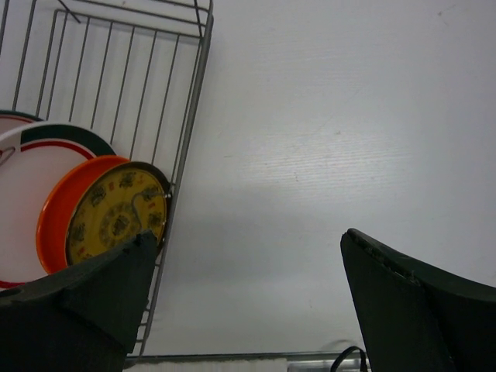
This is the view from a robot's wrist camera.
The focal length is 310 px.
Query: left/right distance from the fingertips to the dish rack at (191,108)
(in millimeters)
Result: Left: 74 millimeters
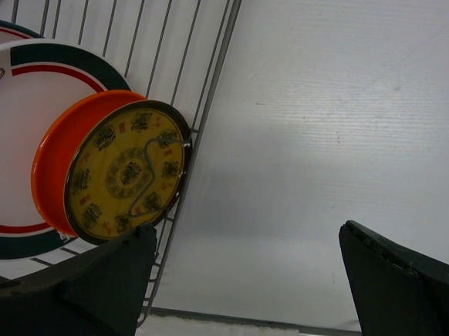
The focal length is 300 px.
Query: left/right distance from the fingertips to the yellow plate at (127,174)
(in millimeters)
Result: Left: 118 millimeters
